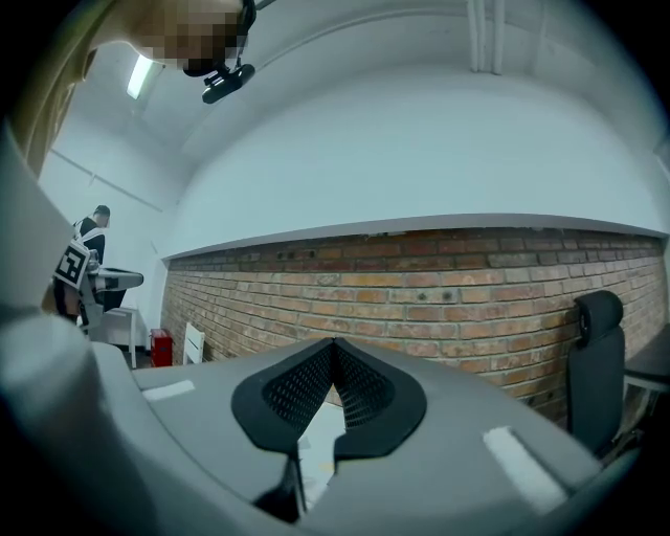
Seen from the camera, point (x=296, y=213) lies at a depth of 60.3 cm.
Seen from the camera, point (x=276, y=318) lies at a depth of 67.6 cm.
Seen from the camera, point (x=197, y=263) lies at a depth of 117.2 cm.
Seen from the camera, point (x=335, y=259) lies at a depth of 64.5 cm.
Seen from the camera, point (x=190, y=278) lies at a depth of 117.8 cm.
